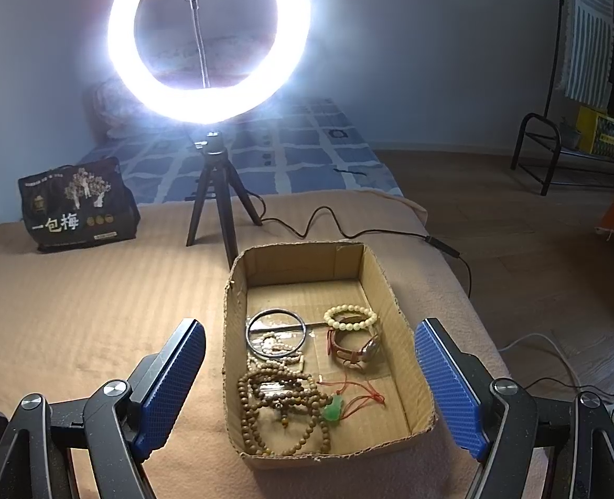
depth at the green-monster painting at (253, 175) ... no green-monster painting in view
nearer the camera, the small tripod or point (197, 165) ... the small tripod
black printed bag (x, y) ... (77, 206)
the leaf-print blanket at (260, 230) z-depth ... leaf-print blanket not found
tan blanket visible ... 1
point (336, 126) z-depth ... 108.6 cm
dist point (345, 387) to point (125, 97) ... 118.0 cm
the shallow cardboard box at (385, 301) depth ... 35.7 cm
